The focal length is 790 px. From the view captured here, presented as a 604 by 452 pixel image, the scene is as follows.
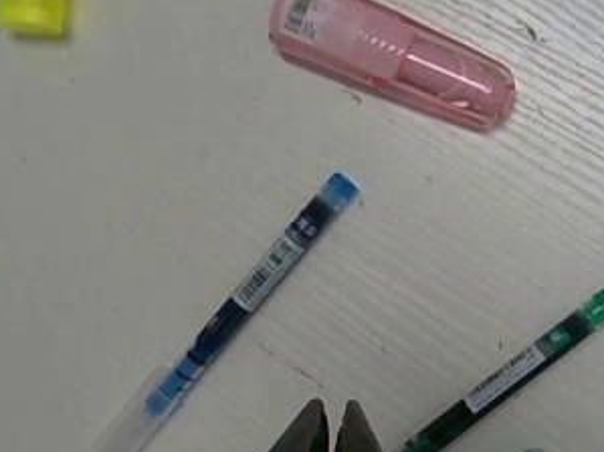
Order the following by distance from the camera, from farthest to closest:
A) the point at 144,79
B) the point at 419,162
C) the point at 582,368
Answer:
the point at 144,79 > the point at 419,162 > the point at 582,368

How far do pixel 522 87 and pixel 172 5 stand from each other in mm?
130

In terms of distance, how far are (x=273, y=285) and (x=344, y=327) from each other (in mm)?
29

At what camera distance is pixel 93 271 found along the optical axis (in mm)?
309

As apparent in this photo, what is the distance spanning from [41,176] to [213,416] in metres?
0.114

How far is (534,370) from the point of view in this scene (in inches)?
9.82

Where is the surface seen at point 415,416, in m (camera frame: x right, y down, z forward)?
(0.039, 0.066, 0.268)

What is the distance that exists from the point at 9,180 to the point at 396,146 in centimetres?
15.4

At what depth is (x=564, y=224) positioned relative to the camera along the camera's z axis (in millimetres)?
256

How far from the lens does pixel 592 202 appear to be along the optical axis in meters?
0.254

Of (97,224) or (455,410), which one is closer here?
(455,410)

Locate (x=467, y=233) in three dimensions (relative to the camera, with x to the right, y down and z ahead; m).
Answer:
(0.056, 0.003, 0.266)

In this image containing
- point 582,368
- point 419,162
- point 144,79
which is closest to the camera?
point 582,368

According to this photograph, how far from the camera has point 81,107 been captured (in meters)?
0.313

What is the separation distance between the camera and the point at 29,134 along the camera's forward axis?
0.319 m

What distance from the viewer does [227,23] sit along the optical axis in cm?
29.6

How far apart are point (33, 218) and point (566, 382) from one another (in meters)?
0.209

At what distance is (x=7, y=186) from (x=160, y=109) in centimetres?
7.1

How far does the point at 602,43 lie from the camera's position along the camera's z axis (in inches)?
10.06

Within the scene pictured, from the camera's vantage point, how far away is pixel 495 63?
0.846 feet

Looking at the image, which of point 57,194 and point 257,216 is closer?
point 257,216

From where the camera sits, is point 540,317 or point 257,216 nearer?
point 540,317

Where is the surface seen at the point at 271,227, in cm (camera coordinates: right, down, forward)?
(-1.0, 0.1, 28.7)
